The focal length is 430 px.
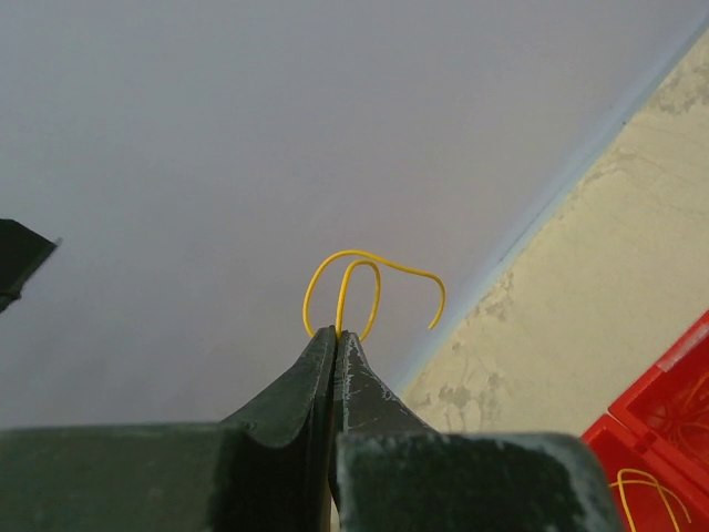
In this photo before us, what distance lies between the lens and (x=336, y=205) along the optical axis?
53.1 centimetres

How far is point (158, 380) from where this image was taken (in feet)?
1.721

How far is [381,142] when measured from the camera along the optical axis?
526mm

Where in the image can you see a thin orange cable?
[340,299]

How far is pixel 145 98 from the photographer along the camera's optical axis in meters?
0.433

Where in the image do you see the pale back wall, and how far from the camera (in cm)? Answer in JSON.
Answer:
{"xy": [222, 133], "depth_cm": 46.6}

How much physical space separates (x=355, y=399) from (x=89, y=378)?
20.80 inches

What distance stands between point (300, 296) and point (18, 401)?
13.25 inches

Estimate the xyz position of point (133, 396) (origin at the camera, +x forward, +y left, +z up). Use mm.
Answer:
(520, 277, -154)

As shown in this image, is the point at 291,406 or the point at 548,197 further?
the point at 548,197

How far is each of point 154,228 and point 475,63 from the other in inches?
16.97

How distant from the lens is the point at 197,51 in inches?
17.12

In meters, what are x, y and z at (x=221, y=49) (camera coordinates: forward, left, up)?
(0.441, 0.145, 0.227)

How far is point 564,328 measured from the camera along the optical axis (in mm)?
478

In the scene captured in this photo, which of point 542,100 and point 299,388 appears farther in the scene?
point 542,100

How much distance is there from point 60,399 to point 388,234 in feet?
1.431

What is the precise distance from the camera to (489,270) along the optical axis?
2.010ft

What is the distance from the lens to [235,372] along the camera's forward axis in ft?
1.814

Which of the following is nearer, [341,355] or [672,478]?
[341,355]
